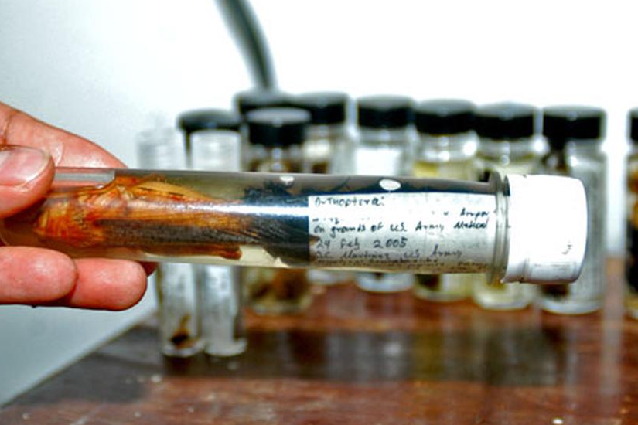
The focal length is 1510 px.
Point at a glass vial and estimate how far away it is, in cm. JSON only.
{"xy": [316, 223], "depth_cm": 34.8}
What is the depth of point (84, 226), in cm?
35.6
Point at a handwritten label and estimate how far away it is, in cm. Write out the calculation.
Pixel: (404, 231)
Edges: (308, 229), (494, 232)
Span in pixels = sqrt((494 - 308)**2 + (232 - 229)**2) = 186 px
Actual span ~ 4.3 cm
Depth = focal length * actual span / span in pixels = 1510 * 4.3 / 186 = 34.9 cm
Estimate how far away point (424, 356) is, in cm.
42.9
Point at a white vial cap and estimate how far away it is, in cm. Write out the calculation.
Pixel: (545, 229)
Edges: (544, 283), (547, 175)
Span in pixels = sqrt((547 - 544)**2 + (283 - 175)**2) = 108 px
Actual span ~ 2.4 cm
Depth = focal length * actual span / span in pixels = 1510 * 2.4 / 108 = 33.6 cm
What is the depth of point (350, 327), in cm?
45.6
